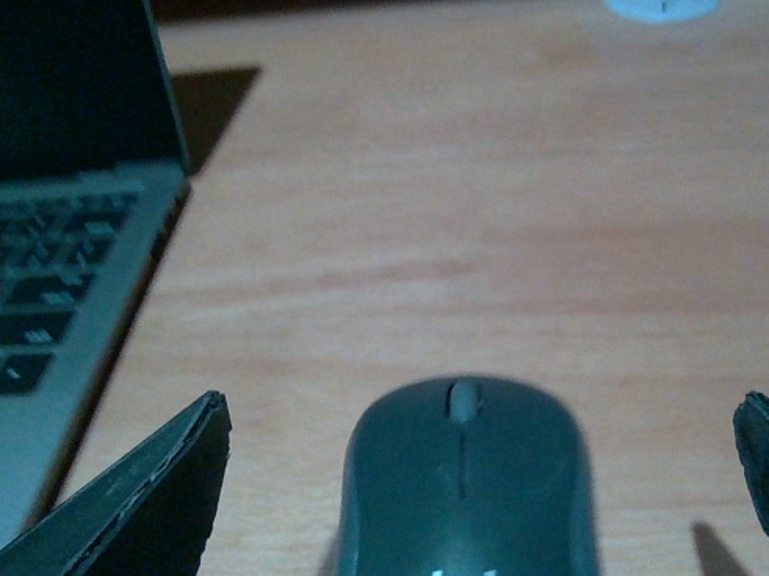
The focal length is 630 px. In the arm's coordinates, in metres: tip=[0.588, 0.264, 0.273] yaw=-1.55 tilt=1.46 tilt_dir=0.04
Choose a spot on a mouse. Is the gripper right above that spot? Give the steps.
Mouse: at (462, 522)
Where the gripper would land: (484, 489)
Offset right in the picture ~ -0.004 m
Offset up in the picture ~ -0.006 m
Picture right, in the arm's axes = (cos(yaw), sin(yaw)) = (cos(-1.55), sin(-1.55)) = (0.021, -1.000)
Picture up, in the arm's axes = (-sin(yaw), cos(yaw)) = (1.000, 0.021)
Move = offset right * picture right + offset up * picture up = -0.004 * (0.021, -1.000) + (-0.006) * (1.000, 0.021) = (-0.006, 0.004) m
Goal = tip + move = (0.588, 0.264) + (-0.006, 0.004) = (0.582, 0.268) m
Length of the move = sqrt((-0.006)**2 + 0.004**2) = 0.007 m
Lined up (within 0.02 m)? 0.007 < 0.02, so yes
